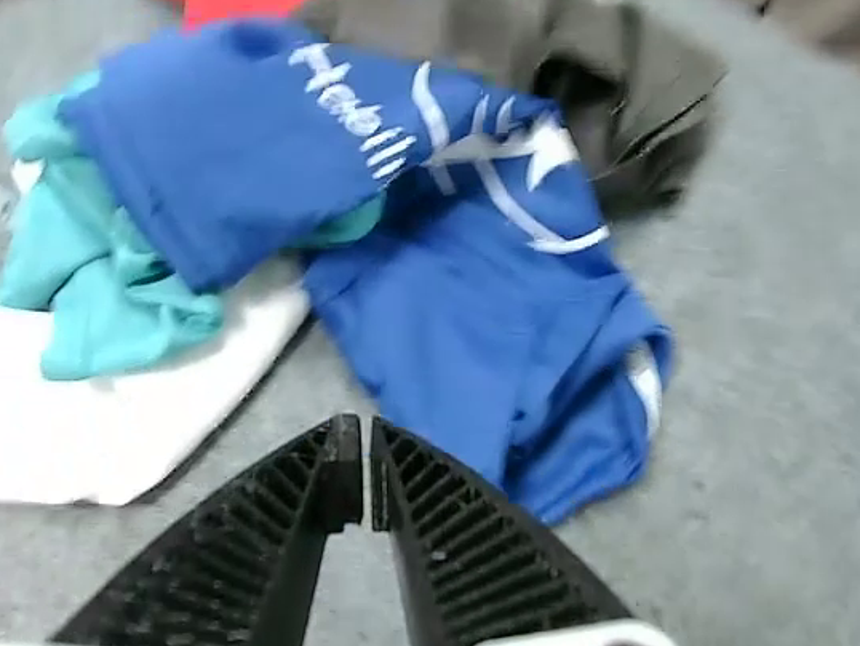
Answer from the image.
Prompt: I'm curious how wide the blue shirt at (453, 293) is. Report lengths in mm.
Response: My estimate is 123 mm.

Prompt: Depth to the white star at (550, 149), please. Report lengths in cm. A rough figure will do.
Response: It's about 33 cm away.

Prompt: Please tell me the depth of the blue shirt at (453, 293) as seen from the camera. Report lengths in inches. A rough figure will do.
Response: Approximately 12 in.

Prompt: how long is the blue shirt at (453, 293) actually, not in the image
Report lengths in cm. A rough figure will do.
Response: Looks like 26 cm.

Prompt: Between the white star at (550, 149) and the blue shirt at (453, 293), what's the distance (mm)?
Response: They're about 80 mm apart.

